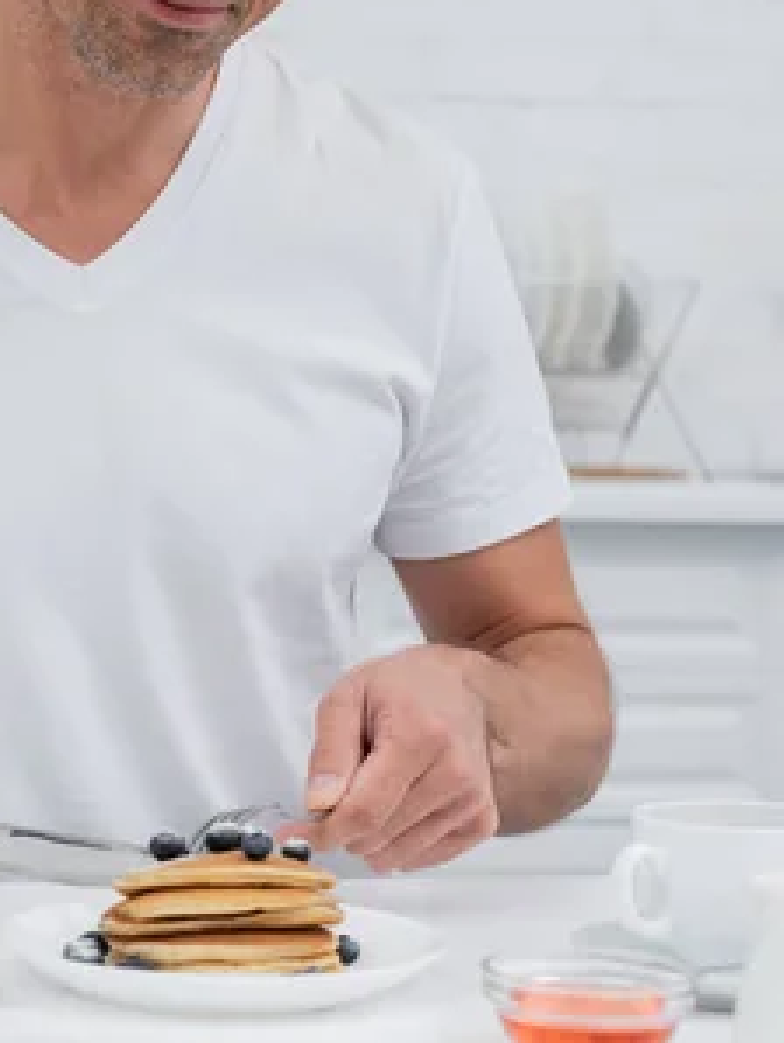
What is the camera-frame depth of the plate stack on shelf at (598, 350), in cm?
384.4
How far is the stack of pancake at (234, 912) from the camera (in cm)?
138.7
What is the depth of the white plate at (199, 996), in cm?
134.3
